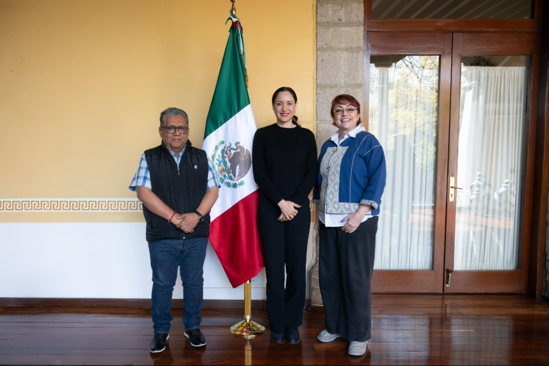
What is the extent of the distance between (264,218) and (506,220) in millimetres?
2322

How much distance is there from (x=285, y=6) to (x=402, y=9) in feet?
3.27

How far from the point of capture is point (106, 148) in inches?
112

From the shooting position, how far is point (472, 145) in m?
3.09

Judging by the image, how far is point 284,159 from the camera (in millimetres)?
2211

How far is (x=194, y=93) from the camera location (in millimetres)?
2791

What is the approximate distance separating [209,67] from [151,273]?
1722 mm

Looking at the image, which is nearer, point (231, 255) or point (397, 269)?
point (231, 255)

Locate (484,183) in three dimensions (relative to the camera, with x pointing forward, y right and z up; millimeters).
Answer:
(3127, 1851, -4)

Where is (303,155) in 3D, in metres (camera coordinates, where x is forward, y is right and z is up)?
(2.24, 0.19, 0.17)

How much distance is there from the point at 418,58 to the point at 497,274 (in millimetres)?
2006

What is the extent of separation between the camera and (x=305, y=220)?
2.25 m

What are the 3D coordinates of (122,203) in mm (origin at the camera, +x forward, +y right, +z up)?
(2855, -1223, -164)

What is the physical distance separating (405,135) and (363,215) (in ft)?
4.46

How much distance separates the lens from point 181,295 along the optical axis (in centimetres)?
289

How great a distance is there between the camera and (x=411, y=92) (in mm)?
3049

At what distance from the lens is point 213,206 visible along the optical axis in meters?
2.50

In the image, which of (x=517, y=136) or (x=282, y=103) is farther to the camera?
(x=517, y=136)

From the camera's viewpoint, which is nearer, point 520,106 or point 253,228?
point 253,228

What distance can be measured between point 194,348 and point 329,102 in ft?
6.49

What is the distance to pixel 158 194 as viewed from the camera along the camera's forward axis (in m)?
2.16
